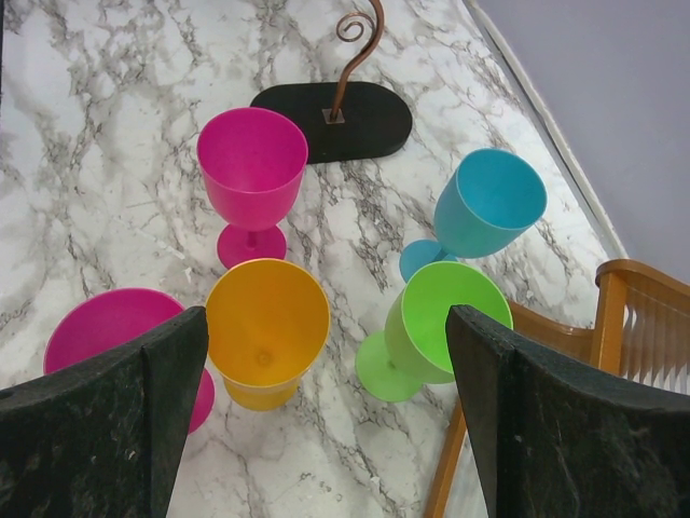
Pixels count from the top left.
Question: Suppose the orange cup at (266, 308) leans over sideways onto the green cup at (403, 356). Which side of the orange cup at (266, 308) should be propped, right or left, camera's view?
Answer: right

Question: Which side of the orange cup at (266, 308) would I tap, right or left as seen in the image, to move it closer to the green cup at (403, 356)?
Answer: left

